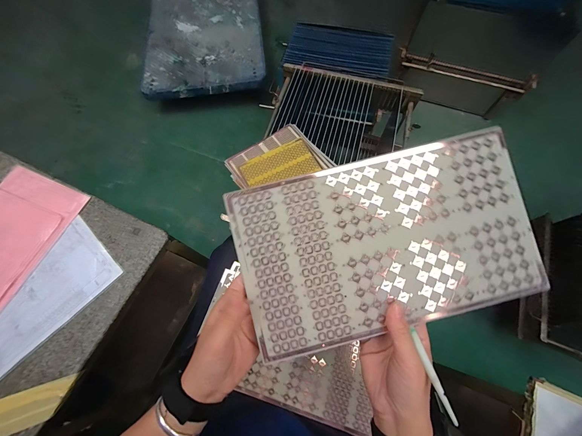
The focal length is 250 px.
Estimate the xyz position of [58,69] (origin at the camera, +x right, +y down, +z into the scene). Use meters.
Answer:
(-1.195, -0.761, 1.279)

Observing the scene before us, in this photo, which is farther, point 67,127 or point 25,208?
point 67,127

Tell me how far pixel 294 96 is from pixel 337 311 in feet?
2.044

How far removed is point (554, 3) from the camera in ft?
2.807

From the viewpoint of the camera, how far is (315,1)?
160.0 centimetres

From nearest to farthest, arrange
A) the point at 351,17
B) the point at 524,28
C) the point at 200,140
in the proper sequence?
the point at 524,28 < the point at 200,140 < the point at 351,17

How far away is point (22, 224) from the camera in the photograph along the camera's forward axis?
52.0cm

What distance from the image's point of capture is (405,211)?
272mm

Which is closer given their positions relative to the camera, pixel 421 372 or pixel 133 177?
pixel 421 372

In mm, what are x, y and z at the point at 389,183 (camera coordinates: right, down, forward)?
(108, -38, 274)

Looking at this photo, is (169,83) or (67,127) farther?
(67,127)

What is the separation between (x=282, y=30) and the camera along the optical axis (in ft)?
5.006

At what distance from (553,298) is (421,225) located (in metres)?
0.827

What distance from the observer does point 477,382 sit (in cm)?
63.3

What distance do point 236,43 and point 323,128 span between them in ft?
3.058

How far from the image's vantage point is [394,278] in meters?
0.268

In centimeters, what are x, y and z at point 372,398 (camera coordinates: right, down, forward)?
(8.7, 19.3, 26.5)

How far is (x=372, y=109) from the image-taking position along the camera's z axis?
0.979 m

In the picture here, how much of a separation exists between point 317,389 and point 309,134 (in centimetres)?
56.2

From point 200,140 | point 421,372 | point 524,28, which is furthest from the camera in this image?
point 200,140

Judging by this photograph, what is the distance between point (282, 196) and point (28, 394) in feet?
1.772

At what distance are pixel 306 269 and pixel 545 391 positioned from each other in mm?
479

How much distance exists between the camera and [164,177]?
122.4 centimetres
